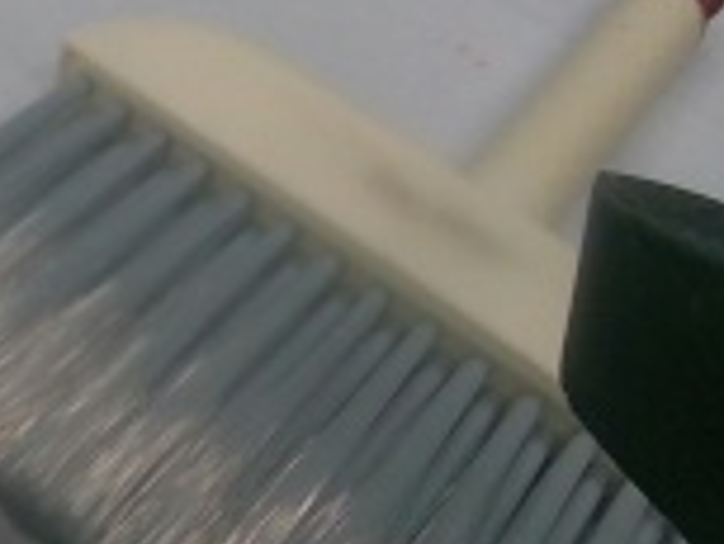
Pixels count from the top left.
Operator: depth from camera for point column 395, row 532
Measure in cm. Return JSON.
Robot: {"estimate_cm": 15.2}
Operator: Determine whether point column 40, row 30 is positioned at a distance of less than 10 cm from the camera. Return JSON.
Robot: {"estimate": false}
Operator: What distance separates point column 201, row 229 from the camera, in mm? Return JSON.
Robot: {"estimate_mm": 173}
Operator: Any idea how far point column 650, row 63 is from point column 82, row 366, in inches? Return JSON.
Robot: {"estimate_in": 6.4}
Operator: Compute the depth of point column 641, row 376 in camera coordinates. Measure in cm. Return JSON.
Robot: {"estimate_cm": 9.6}
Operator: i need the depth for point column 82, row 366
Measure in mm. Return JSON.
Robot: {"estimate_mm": 152}
